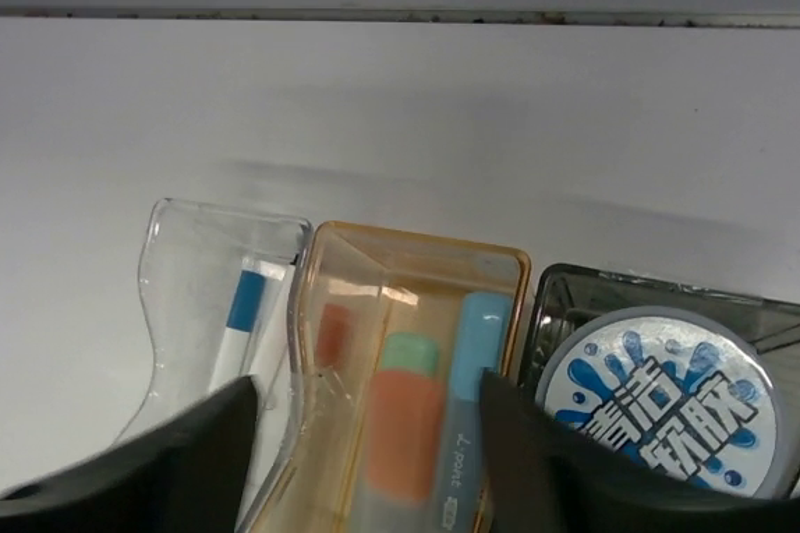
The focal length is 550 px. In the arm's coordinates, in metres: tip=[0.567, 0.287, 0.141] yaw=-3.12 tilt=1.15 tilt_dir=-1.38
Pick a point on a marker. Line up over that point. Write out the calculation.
Marker: at (475, 350)
Spot straight below the gripper: (444, 405)
Gap right in the image ≈ 0.013 m
Gap up in the image ≈ 0.022 m
Image right, in the arm's axes = (cos(yaw), sin(yaw)) = (cos(-3.12), sin(-3.12)) = (-1.000, -0.022)
Image up, in the arm's axes = (-sin(yaw), cos(yaw)) = (0.022, -1.000)
Move = gap right × image right + gap up × image up = 0.013 × (-1.000, -0.022) + 0.022 × (0.022, -1.000) = (-0.013, -0.022) m
Goal = tip + move = (0.567, 0.287) + (-0.013, -0.022) = (0.554, 0.265) m
Length of the move = √((-0.013)² + (-0.022)²) = 0.026 m
Lined up already (within 0.02 m)? 0.026 ≥ 0.02, so no
